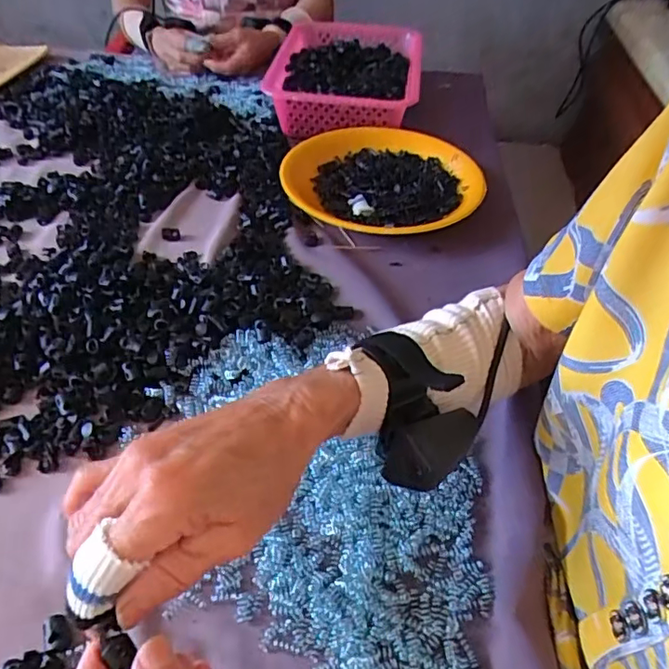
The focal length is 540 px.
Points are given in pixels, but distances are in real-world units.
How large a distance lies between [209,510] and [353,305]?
13.68 inches

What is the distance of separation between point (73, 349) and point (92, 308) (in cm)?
4.5

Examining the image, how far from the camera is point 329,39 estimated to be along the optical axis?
0.920 m

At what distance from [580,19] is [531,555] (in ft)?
5.612

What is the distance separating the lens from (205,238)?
0.623m

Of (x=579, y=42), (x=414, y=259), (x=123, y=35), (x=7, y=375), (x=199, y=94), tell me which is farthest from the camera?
(x=579, y=42)

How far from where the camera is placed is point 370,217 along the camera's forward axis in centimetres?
63.1

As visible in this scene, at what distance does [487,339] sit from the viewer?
36.1cm

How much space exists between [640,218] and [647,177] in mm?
22

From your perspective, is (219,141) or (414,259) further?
(219,141)

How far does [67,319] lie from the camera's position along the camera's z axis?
48.4 cm

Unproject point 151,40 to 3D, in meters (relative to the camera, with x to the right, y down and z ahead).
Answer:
(-0.331, -0.533, 0.986)

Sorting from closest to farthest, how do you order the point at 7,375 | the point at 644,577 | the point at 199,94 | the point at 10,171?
the point at 644,577, the point at 7,375, the point at 10,171, the point at 199,94

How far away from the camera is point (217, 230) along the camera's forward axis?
627 mm

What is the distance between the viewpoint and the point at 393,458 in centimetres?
29.1

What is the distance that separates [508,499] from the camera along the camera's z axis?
0.380m

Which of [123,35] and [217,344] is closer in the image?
[217,344]

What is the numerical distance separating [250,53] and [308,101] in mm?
288

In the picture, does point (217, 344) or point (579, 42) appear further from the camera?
point (579, 42)

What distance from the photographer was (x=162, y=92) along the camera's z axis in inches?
35.01

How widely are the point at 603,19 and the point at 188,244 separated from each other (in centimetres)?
154.9

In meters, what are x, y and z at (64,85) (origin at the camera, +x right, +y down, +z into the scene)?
(-0.424, -0.392, 0.858)

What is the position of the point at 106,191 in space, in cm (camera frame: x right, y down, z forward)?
(-27.7, -17.3, 66.1)
